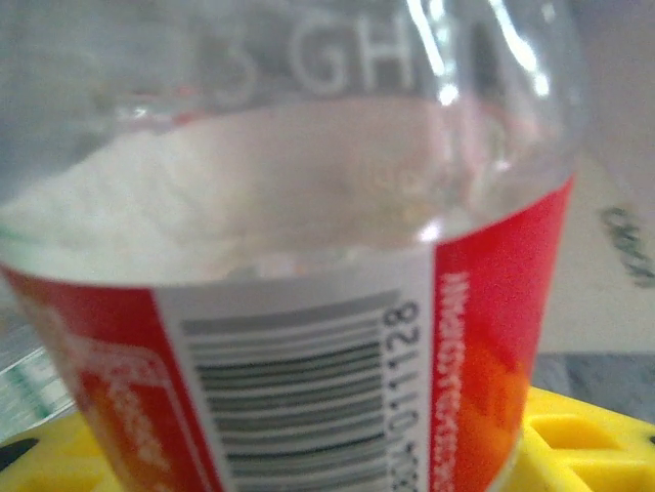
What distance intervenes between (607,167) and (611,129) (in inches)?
0.81

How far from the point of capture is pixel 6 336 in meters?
0.221

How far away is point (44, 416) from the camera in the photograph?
0.176m

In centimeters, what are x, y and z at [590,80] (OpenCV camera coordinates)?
(14.6, -9.4, 22.5)

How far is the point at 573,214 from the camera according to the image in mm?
226

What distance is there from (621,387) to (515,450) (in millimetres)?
764

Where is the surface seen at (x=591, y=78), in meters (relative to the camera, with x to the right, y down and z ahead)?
(0.147, -0.095, 0.226)

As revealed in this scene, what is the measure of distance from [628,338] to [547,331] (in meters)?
0.047

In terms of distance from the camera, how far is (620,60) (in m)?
0.216

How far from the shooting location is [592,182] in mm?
217

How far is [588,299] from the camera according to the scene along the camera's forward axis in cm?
23.8

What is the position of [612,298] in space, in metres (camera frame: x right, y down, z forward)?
(0.160, 0.030, 0.228)

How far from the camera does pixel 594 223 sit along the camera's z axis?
21.8 centimetres

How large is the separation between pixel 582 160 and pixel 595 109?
0.094ft

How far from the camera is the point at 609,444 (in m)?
0.063

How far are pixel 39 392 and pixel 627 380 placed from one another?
78.1 centimetres

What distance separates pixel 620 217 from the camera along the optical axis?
0.208 meters
